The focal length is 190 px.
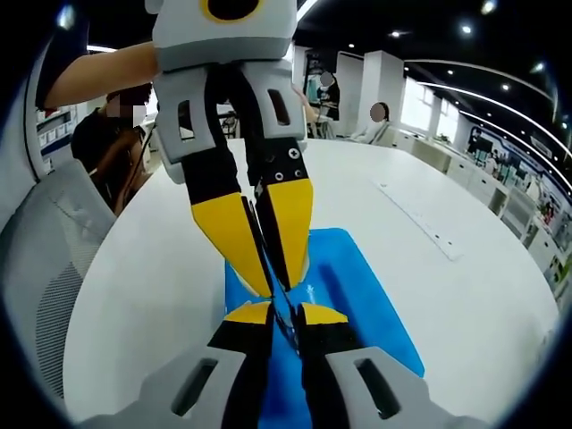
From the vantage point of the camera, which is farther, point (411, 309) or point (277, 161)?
point (411, 309)

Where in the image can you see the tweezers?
(290, 335)

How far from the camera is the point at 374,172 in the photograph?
1.669 ft

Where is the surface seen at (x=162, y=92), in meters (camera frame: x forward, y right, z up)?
(0.067, -0.067, 0.067)

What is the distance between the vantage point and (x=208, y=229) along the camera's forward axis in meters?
0.070

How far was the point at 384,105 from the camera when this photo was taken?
1603 millimetres

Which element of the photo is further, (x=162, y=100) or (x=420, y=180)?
(x=420, y=180)

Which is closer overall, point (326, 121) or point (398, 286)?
point (398, 286)

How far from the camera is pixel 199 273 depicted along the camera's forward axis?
195 mm

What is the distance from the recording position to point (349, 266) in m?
0.179

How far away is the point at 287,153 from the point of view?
0.275ft

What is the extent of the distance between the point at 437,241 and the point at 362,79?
15.797 feet

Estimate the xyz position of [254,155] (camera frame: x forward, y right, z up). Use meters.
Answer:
(0.085, -0.016, 0.030)

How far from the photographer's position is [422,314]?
159 millimetres

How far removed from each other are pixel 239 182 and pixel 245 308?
32.9 cm

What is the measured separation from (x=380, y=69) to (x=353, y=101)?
1149 millimetres

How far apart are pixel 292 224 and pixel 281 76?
8.8 cm

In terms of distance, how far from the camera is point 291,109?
0.289 feet
